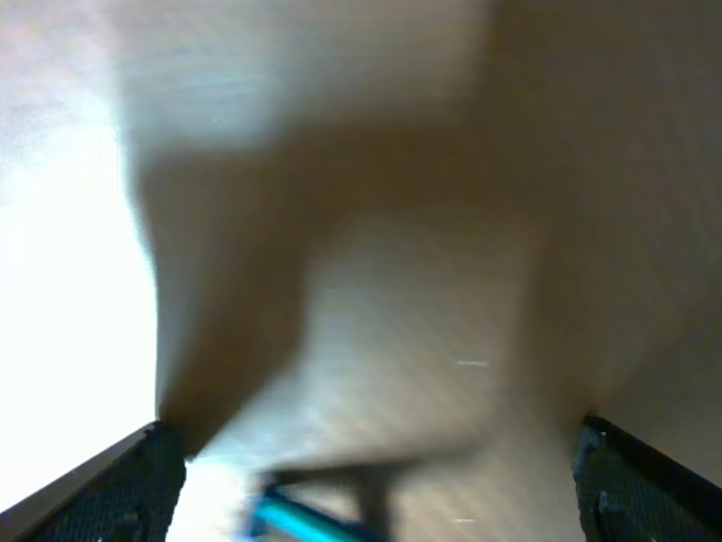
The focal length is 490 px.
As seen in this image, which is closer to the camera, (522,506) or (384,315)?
(384,315)

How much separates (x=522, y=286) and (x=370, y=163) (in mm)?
33

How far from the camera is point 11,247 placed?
0.080 meters

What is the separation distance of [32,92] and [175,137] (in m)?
0.021

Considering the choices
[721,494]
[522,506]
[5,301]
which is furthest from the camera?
[522,506]

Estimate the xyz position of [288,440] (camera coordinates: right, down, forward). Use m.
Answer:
(-0.015, 0.034, 0.098)

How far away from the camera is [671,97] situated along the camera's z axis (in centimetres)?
6.9

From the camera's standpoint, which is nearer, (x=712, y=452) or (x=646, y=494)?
(x=646, y=494)

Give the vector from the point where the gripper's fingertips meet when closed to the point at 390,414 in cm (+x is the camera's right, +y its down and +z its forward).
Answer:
(0.6, -0.6, 0.0)

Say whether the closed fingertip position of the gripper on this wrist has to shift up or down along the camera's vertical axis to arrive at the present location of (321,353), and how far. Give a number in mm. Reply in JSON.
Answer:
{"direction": "up", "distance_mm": 19}

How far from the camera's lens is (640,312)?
85 millimetres

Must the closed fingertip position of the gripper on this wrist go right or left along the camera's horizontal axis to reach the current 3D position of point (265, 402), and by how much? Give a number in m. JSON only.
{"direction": "left", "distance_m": 0.018}

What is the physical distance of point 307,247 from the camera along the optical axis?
0.080m

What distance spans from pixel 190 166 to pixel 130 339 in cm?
3.5

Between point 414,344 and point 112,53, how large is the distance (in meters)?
0.065

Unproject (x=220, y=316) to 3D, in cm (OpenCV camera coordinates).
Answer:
(-2.5, 0.8, 8.6)

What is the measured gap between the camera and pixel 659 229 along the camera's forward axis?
0.255 ft

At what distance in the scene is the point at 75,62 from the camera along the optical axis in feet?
0.223

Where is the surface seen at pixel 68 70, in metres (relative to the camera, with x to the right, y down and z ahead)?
(-0.041, -0.028, 0.068)

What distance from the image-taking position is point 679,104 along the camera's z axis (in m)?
0.069

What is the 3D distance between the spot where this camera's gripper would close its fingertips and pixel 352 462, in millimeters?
8

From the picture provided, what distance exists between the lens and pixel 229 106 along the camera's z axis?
0.070 meters

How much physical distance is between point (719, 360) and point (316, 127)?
0.084 m

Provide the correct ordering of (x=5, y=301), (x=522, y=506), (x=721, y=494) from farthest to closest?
(x=522, y=506) → (x=5, y=301) → (x=721, y=494)

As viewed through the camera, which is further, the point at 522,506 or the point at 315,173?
the point at 522,506

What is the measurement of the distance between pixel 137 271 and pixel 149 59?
1.33 inches

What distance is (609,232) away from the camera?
0.078 metres
